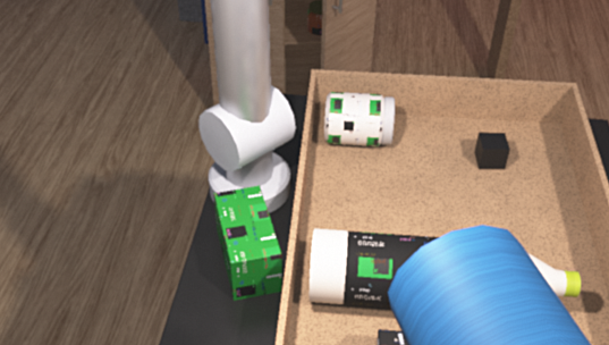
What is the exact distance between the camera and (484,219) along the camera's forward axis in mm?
1036

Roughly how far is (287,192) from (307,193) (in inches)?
1.30

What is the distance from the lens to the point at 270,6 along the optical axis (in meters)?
2.312

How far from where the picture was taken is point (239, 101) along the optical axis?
3.061 ft

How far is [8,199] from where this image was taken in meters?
2.392

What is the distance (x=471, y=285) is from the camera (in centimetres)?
40.3

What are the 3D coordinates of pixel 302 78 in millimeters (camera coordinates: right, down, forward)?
(-9, -353, 2853)

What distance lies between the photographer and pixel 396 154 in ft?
3.725

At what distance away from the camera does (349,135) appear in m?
1.108

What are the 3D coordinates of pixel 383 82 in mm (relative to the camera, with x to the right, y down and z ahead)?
(122, -139, 1171)

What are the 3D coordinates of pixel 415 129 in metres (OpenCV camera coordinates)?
(0.173, -0.066, 1.181)

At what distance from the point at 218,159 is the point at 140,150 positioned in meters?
1.643

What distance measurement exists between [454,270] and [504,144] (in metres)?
0.719

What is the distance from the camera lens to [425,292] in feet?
1.368

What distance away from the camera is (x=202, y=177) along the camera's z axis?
8.138ft
